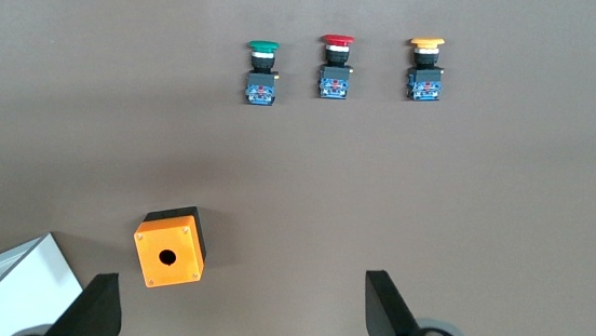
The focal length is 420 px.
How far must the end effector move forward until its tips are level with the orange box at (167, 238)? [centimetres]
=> 34.6 centimetres
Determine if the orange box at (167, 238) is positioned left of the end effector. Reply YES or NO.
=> YES
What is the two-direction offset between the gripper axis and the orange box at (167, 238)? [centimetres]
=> 11.4 centimetres left; 12.0 centimetres down
